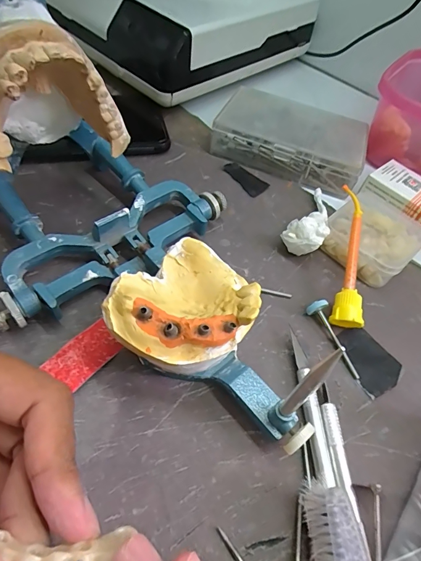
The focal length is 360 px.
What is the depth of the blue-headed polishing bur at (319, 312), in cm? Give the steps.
Edge pixels: (306, 307), (359, 379)
Actual size ~ 5.0 cm
Size in the image = sqrt((359 - 306)**2 + (379 - 307)**2) = 89 px
Depth = focal length * actual size / size in the image = 360 * 5.0 / 89 = 20.2 cm
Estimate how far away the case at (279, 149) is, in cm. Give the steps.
Edge pixels: (216, 115), (364, 164)
Actual size ~ 12.6 cm
Size in the image = sqrt((364 - 216)**2 + (164 - 115)**2) = 156 px
Depth = focal length * actual size / size in the image = 360 * 12.6 / 156 = 29.1 cm
